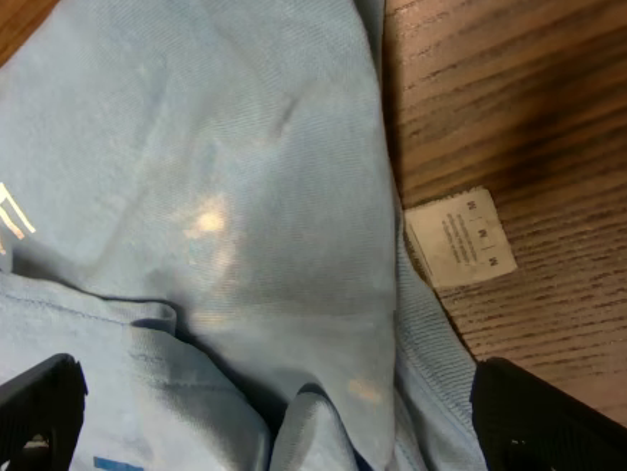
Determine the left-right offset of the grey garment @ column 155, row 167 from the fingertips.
About 4.1 cm left, I think.
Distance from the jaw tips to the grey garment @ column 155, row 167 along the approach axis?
7.6 cm along the approach axis.
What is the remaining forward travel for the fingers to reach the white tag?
Something like 4.7 cm.
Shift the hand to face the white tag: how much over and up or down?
Just 5.1 cm right and 1.0 cm up.
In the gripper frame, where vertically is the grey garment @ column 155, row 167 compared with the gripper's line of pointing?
Looks like 1.9 cm up.
